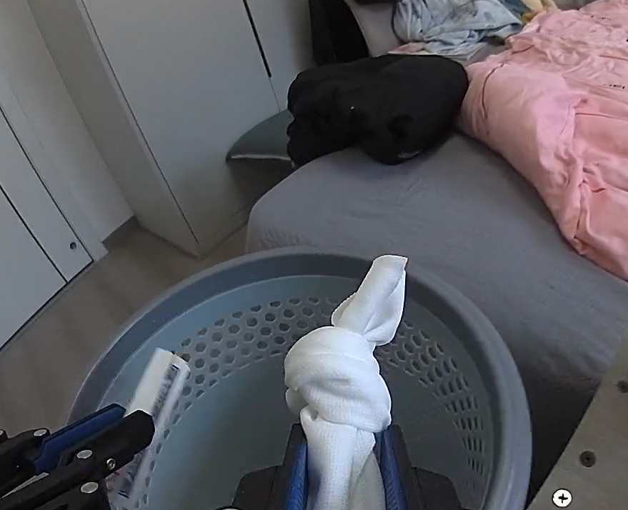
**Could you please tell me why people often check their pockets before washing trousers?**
People check so that things like tissues, coins or keys don't go through the wash.

**How far off is the knotted white cloth at (339, 370) from whoever took this picture in millimetres? Tell me briefly.**
Around 123 mm.

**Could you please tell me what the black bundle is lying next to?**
The black bundle is lying next to the pink fabric.

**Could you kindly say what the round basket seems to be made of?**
The basket seems to be made of plastic.

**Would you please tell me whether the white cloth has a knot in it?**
Yes, it does.

